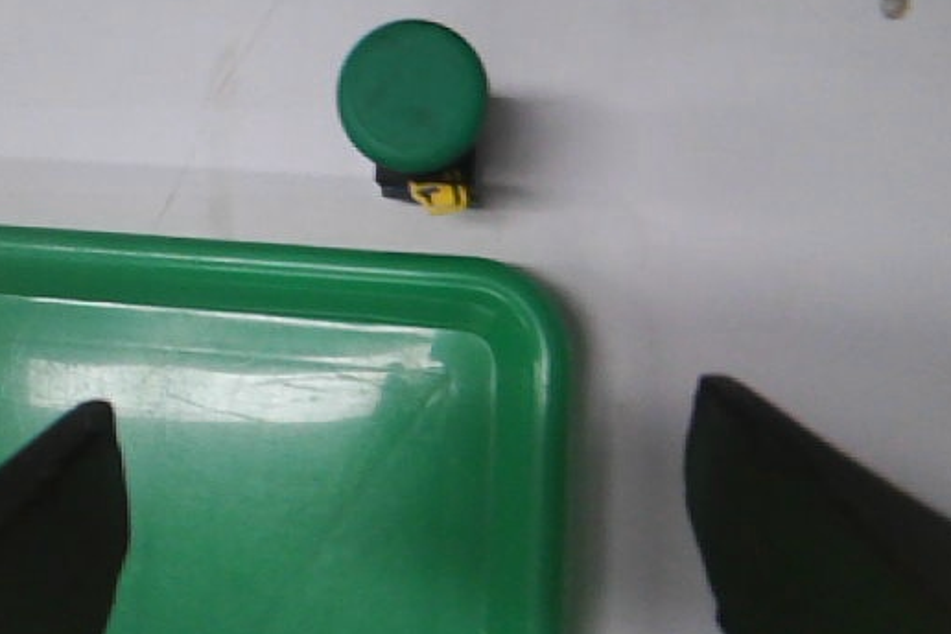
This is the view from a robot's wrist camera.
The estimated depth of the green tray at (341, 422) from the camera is 0.291 metres.
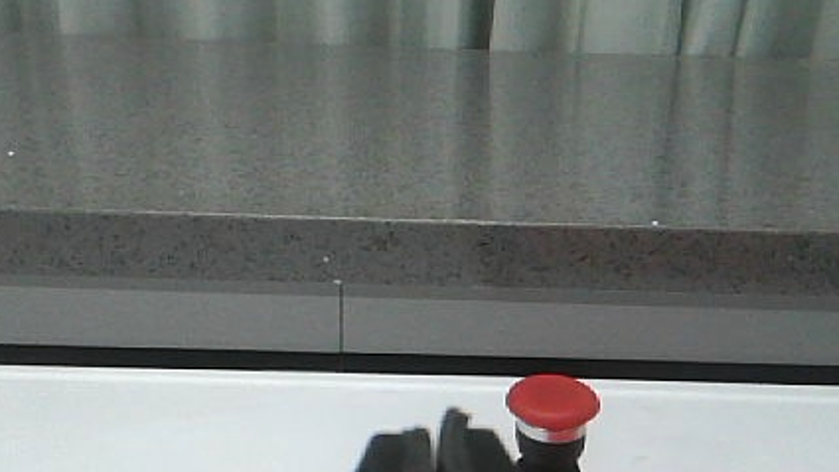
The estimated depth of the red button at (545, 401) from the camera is 0.398 metres.
